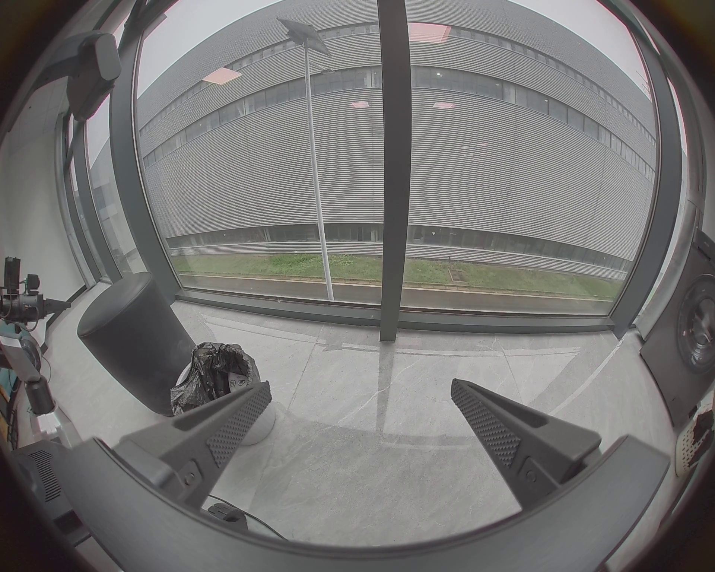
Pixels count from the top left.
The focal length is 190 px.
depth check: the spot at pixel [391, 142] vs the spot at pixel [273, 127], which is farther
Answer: The spot at pixel [273, 127] is the farther one.
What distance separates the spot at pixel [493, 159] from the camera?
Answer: That's 470 mm.
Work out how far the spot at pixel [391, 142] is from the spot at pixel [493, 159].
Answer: approx 370 mm
